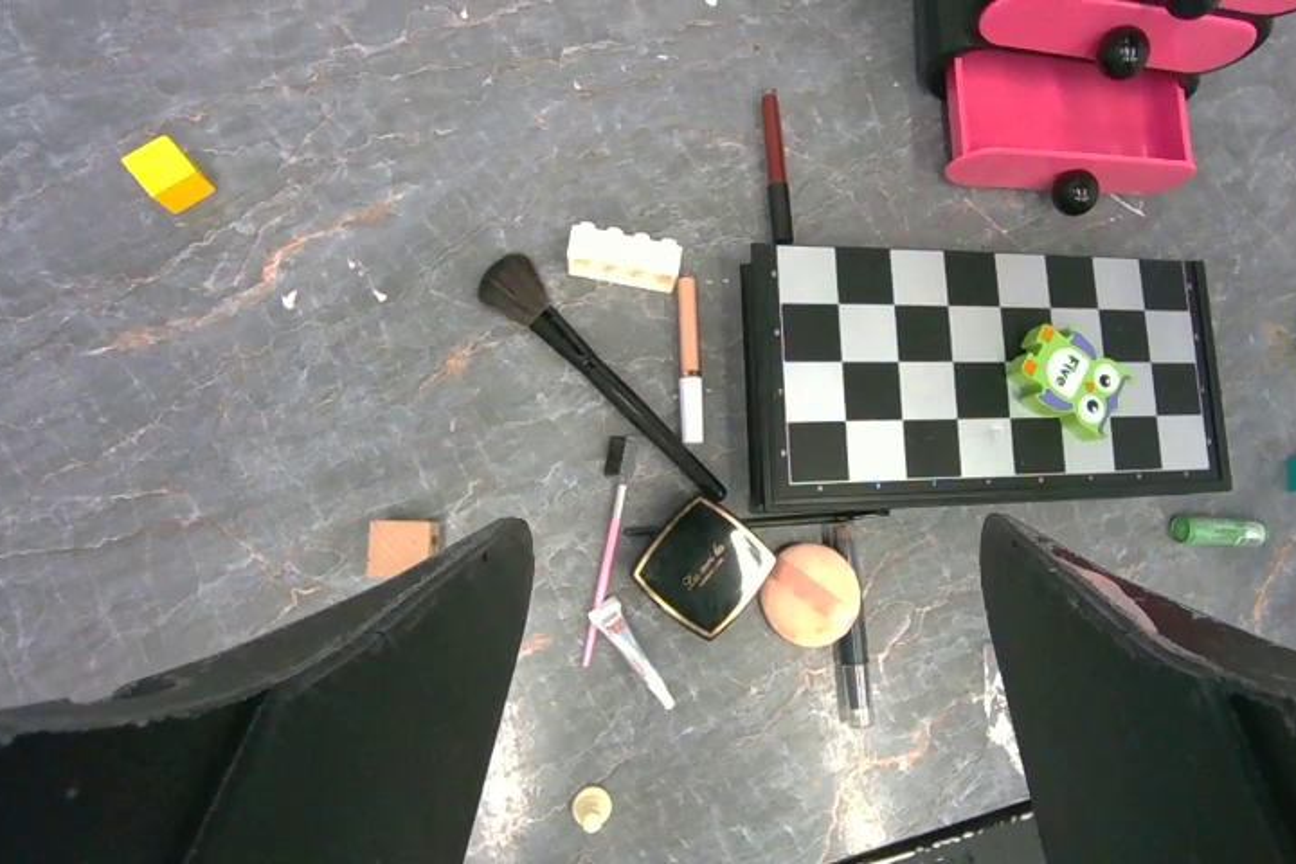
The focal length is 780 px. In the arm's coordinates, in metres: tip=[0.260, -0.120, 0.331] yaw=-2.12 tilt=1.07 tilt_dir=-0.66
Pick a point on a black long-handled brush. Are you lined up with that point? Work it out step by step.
Black long-handled brush: pixel (602, 369)
Where the gripper would land if it went straight down: (650, 559)
Offset right in the image ≈ -0.030 m
Offset up in the image ≈ 0.111 m
Image right, in the arm's axes = (cos(yaw), sin(yaw)) = (cos(-2.12), sin(-2.12)) = (-0.522, -0.853)
Image up, in the arm's axes = (-sin(yaw), cos(yaw)) = (0.853, -0.522)
Move = offset right · image right + offset up · image up = -0.030 · (-0.522, -0.853) + 0.111 · (0.853, -0.522) = (0.110, -0.032) m
New position = tip + move = (0.260, -0.120) + (0.110, -0.032) = (0.370, -0.152) m
Distance to move = √(0.110² + (-0.032)²) = 0.115 m
Lined up (within 0.02 m)? 0.115 ≥ 0.02, so no
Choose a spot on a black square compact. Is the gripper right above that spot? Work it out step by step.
Black square compact: pixel (704, 567)
Where the gripper would land if it went straight down: (650, 559)
Offset right in the image ≈ 0.030 m
Offset up in the image ≈ -0.005 m
Image right, in the arm's axes = (cos(yaw), sin(yaw)) = (cos(-2.12), sin(-2.12)) = (-0.522, -0.853)
Image up, in the arm's axes = (-sin(yaw), cos(yaw)) = (0.853, -0.522)
Move = offset right · image right + offset up · image up = 0.030 · (-0.522, -0.853) + (-0.005) · (0.853, -0.522) = (-0.020, -0.023) m
New position = tip + move = (0.260, -0.120) + (-0.020, -0.023) = (0.240, -0.143) m
Distance to move = √((-0.020)² + (-0.023)²) = 0.030 m
Lined up (within 0.02 m)? 0.030 ≥ 0.02, so no
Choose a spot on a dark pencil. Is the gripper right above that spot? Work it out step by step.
Dark pencil: pixel (854, 641)
Where the gripper would land if it went straight down: (650, 559)
Offset right in the image ≈ 0.122 m
Offset up in the image ≈ -0.048 m
Image right, in the arm's axes = (cos(yaw), sin(yaw)) = (cos(-2.12), sin(-2.12)) = (-0.522, -0.853)
Image up, in the arm's axes = (-sin(yaw), cos(yaw)) = (0.853, -0.522)
Move = offset right · image right + offset up · image up = 0.122 · (-0.522, -0.853) + (-0.048) · (0.853, -0.522) = (-0.105, -0.079) m
New position = tip + move = (0.260, -0.120) + (-0.105, -0.079) = (0.155, -0.199) m
Distance to move = √((-0.105)² + (-0.079)²) = 0.131 m
Lined up (within 0.02 m)? 0.131 ≥ 0.02, so no
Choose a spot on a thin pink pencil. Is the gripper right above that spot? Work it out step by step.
Thin pink pencil: pixel (607, 567)
Where the gripper would land if it went straight down: (650, 559)
Offset right in the image ≈ -0.023 m
Offset up in the image ≈ -0.004 m
Image right, in the arm's axes = (cos(yaw), sin(yaw)) = (cos(-2.12), sin(-2.12)) = (-0.522, -0.853)
Image up, in the arm's axes = (-sin(yaw), cos(yaw)) = (0.853, -0.522)
Move = offset right · image right + offset up · image up = -0.023 · (-0.522, -0.853) + (-0.004) · (0.853, -0.522) = (0.009, 0.022) m
New position = tip + move = (0.260, -0.120) + (0.009, 0.022) = (0.269, -0.098) m
Distance to move = √(0.009² + 0.022²) = 0.024 m
Lined up (within 0.02 m)? 0.024 ≥ 0.02, so no
